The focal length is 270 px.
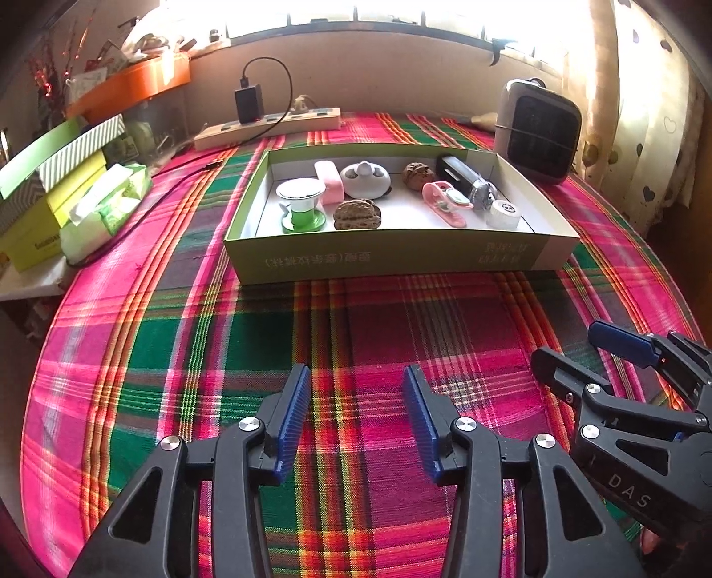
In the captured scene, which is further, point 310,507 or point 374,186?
point 374,186

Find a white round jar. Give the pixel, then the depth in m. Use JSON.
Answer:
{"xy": [503, 214], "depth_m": 0.190}

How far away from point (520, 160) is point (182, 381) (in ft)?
1.33

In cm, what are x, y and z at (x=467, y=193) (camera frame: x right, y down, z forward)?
(9.7, -9.5, 21.2)

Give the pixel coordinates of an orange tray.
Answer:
(134, 85)

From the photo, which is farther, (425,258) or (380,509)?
(425,258)

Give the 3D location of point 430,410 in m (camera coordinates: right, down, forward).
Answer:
(0.024, 0.035, 0.081)

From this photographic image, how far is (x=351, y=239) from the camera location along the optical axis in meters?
0.14

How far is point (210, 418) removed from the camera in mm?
112

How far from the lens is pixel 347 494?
9.4 centimetres

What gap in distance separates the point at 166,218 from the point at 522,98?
423 mm

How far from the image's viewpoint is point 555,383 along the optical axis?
0.336 feet

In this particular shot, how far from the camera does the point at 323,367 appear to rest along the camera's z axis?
0.13 meters

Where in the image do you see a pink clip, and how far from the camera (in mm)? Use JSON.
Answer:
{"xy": [445, 202], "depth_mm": 199}

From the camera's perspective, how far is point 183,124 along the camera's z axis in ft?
1.40

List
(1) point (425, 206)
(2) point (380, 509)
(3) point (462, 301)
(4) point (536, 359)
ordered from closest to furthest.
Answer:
(2) point (380, 509) < (4) point (536, 359) < (3) point (462, 301) < (1) point (425, 206)

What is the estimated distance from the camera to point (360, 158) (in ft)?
0.79

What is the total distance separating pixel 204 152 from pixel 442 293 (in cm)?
43.7

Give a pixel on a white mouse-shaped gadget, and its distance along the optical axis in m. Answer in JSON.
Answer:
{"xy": [366, 179], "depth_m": 0.218}

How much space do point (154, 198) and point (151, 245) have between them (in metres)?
0.12

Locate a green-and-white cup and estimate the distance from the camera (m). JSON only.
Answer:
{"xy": [301, 206], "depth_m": 0.177}

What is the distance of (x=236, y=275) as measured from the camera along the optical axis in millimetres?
170

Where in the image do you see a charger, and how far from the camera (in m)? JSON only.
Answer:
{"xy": [250, 104], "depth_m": 0.340}
